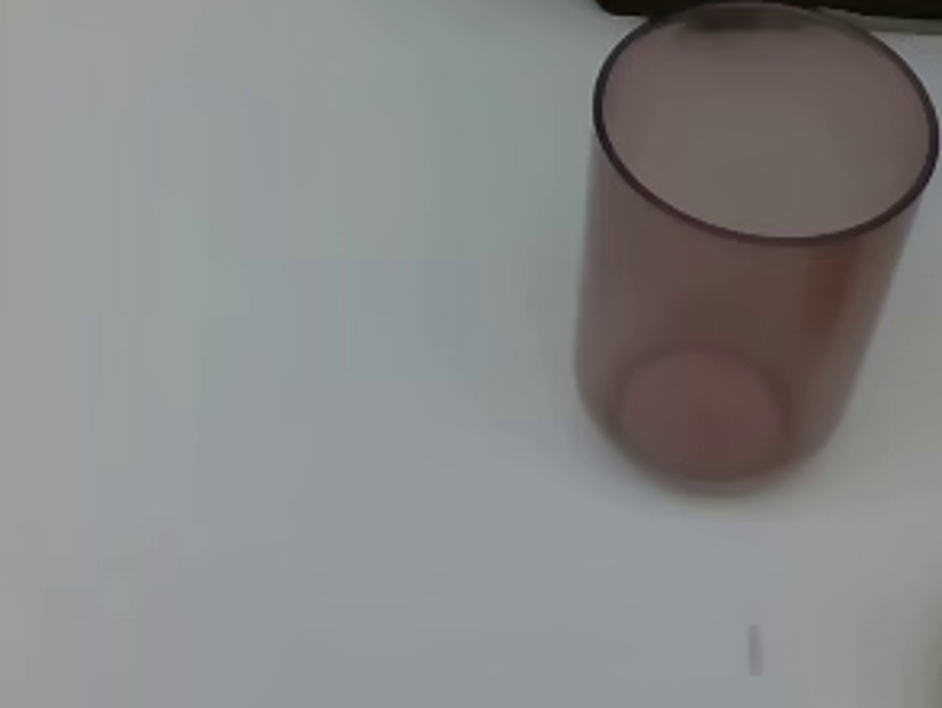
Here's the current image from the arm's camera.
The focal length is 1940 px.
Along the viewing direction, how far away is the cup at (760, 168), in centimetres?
44.0
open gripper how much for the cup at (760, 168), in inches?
2.5
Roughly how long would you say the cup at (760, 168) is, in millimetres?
109
